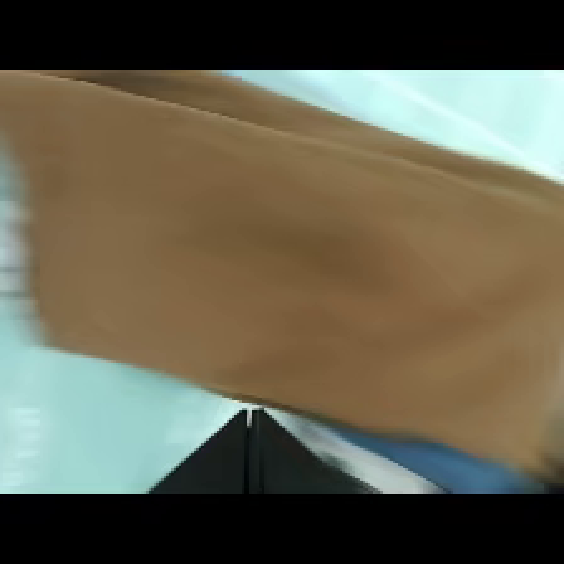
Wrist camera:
Kindly provide the distance between the point at (172, 230) and the point at (122, 195). Report lengths in metres.

0.035

Is the point at (122, 195) at a shallower depth than the point at (265, 404)?

Yep.

Tell me how far into the scene the point at (263, 260) sits, measured from the camera. Report lengths in metres.

0.355

